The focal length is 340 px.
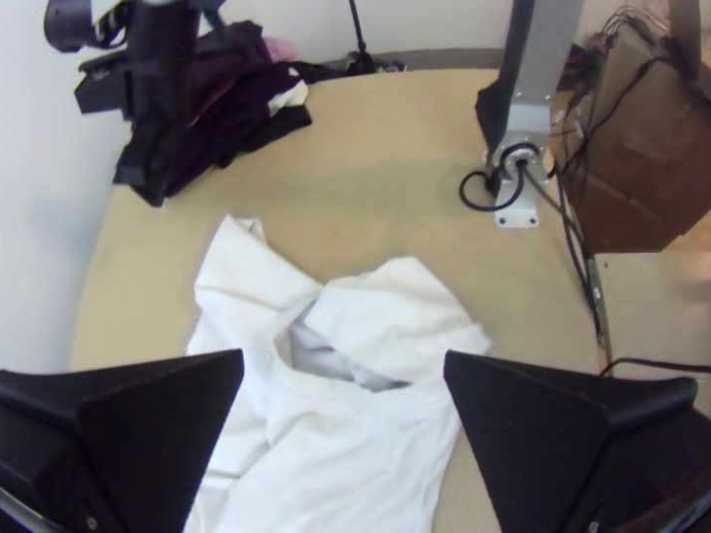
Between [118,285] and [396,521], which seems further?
[118,285]

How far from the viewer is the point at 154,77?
19.1 centimetres

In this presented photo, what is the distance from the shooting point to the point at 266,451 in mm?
298

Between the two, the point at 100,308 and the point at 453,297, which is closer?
the point at 453,297

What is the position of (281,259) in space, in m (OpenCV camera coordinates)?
(-0.083, -0.009, 0.382)

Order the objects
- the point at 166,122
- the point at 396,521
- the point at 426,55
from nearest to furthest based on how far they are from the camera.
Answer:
the point at 166,122, the point at 396,521, the point at 426,55

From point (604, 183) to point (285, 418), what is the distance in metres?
1.04

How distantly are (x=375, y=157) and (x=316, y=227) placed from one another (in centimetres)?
12.8

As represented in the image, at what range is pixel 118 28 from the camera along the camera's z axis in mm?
159

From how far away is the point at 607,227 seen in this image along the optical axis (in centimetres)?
89.5

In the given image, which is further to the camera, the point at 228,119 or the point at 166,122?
the point at 228,119

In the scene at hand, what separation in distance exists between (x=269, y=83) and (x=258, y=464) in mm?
518

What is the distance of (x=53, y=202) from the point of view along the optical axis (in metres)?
0.44

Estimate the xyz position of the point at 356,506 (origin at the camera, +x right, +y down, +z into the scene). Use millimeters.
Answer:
(4, 234, 272)

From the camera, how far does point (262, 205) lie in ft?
1.46

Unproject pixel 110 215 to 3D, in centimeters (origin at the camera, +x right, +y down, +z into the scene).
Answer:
(-45.9, -9.9, 51.4)

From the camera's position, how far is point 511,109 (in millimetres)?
249

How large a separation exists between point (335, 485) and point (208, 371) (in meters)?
0.27

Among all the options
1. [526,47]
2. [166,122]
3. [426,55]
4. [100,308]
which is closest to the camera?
[526,47]

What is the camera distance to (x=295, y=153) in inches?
18.60

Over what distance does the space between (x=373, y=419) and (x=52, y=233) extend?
0.62 m

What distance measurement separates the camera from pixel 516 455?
62mm

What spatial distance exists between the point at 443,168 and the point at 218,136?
33.1 centimetres
